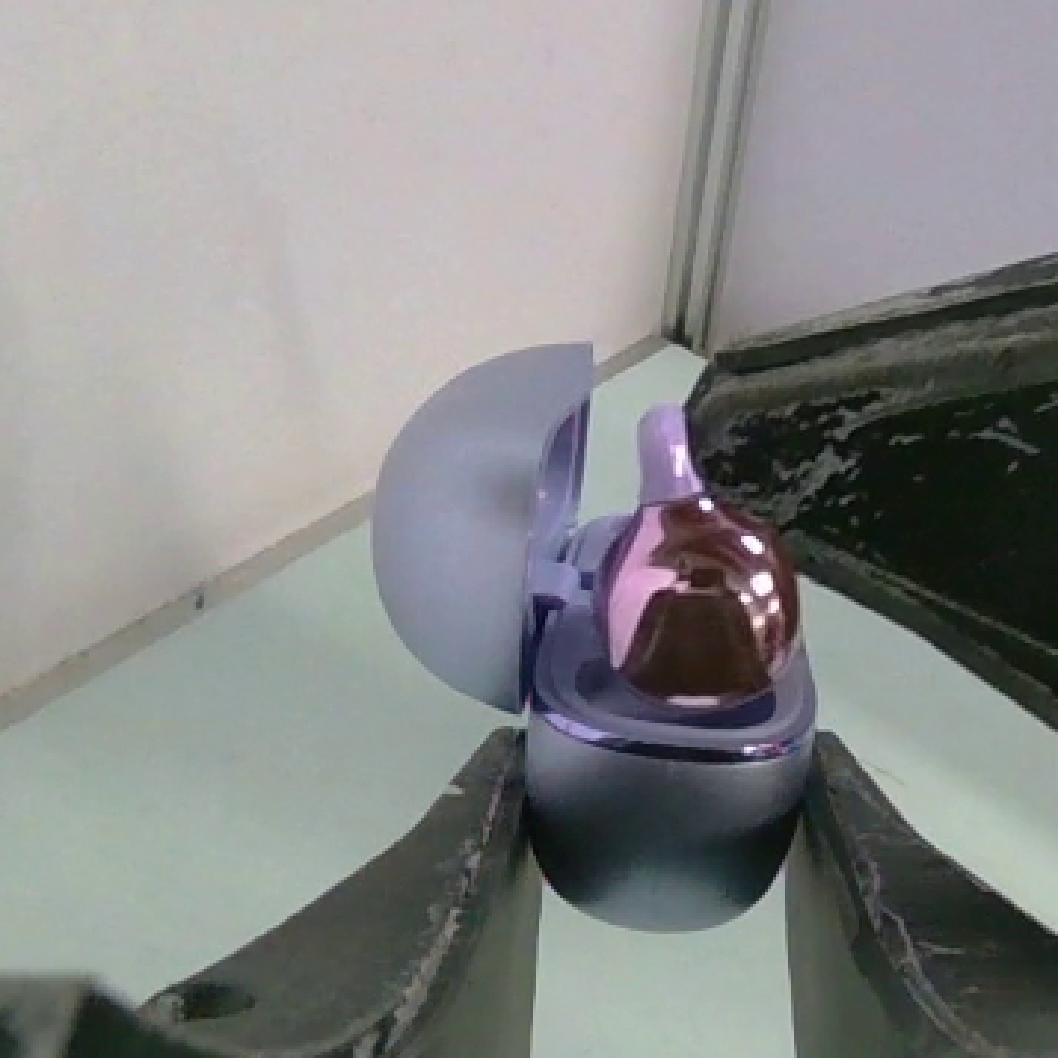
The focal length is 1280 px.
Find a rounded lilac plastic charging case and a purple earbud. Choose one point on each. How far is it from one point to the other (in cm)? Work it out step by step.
Rounded lilac plastic charging case: at (659, 780), depth ≈ 11.1 cm
Purple earbud: at (703, 617), depth ≈ 10.7 cm
Offset across the image ≈ 1.5 cm
Depth offset = 11.1 − 10.7 = 0.4 cm
Distance = √(offset across the image² + depth offset²) = √(1.5² + 0.4²) = 1.6 cm
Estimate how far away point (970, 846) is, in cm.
59.4
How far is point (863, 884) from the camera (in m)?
0.096
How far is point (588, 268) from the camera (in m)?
0.825
